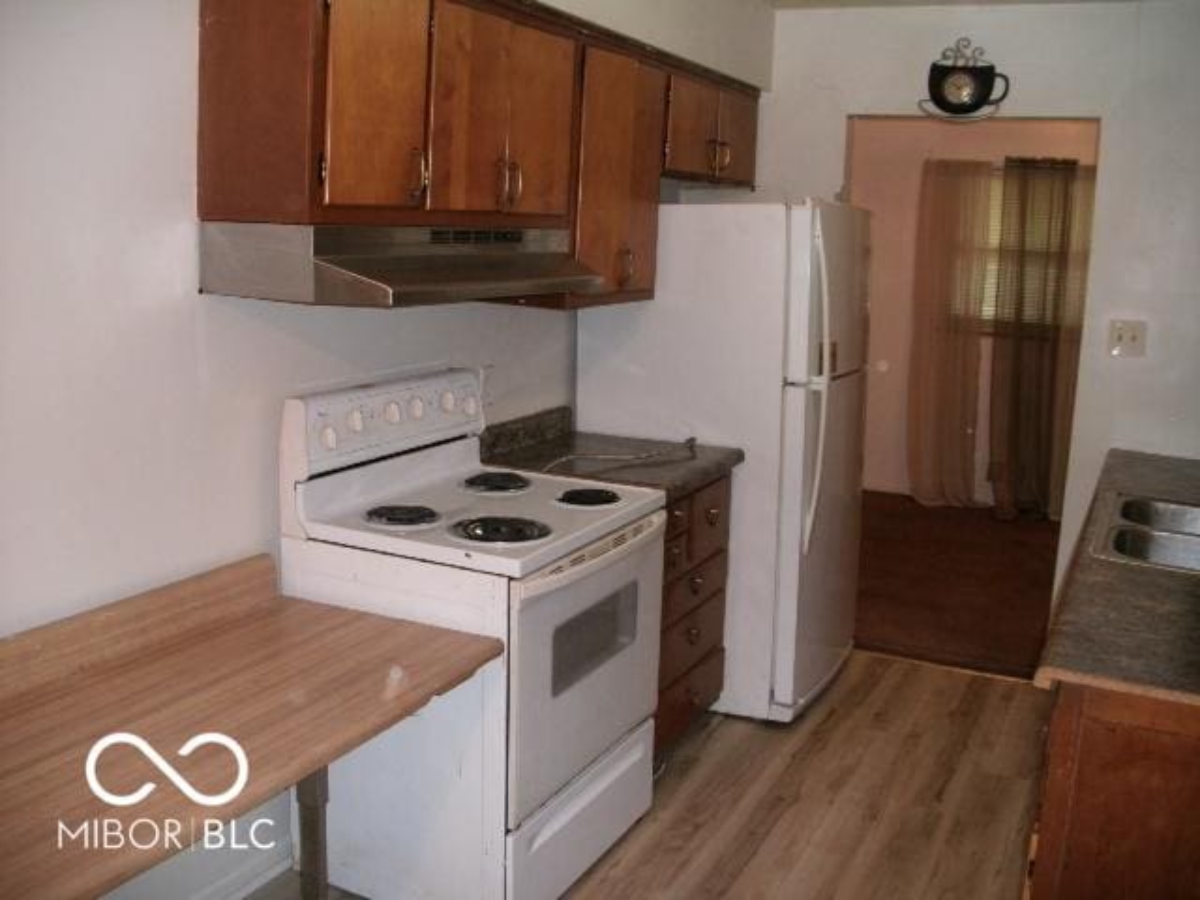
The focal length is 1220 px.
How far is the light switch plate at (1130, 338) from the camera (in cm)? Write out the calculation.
Edges: (1107, 338), (1146, 338)
Actual span ≈ 13.0 cm
Span in pixels = 1146 - 1107 = 39 px
Depth = focal length × actual span / span in pixels = 1220 × 13.0 / 39 = 406.7 cm
